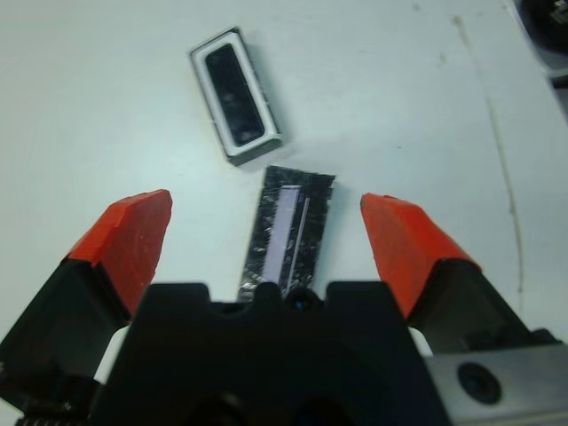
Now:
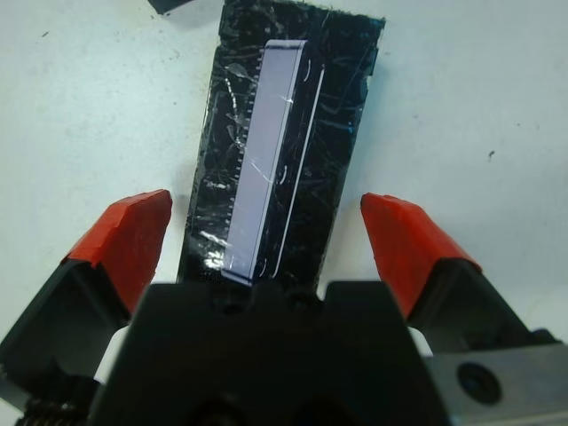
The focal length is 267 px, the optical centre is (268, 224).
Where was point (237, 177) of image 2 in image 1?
[267, 245]
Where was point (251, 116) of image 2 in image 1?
[274, 217]
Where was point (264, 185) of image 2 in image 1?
[281, 249]
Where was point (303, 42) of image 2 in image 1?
[299, 186]
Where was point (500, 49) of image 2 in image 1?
[416, 173]
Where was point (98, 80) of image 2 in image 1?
[204, 196]
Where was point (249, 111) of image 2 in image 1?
[274, 215]
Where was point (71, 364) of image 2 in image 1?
on the gripper
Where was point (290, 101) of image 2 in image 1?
[293, 211]
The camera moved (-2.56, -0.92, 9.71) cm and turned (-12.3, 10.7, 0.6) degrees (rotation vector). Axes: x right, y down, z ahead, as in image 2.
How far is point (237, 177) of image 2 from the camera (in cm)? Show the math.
In image 1: (267, 245)
Lens distortion: small
Corrected for the turn = (267, 245) rotated by (12.3, -10.7, -0.6) degrees = (216, 187)
Disparity in x = 216 - 237 = -21 px
Pixels from centre = 216 - 268 = -52 px
Depth = (focal length × move right - pixels from centre × move ahead) / disparity = (267 × (-2.56) - (-52) × 9.71) / (-21) = (-683.52 - (-504.92)) / (-21) = -178.6 / (-21) = 8.5 cm
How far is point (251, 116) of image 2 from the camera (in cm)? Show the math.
In image 1: (274, 217)
Lens distortion: small
Corrected for the turn = (274, 217) rotated by (12.3, -10.7, -0.6) degrees = (223, 158)
Disparity in y = 158 - 116 = 42 px
Pixels from centre = 158 - 224 = -66 px
Depth = (focal length × move down - pixels from centre × move ahead) / disparity = (267 × (-0.92) - (-66) × 9.71) / 42 = (-245.64 - (-640.86)) / 42 = 395.22 / 42 = 9.4 cm
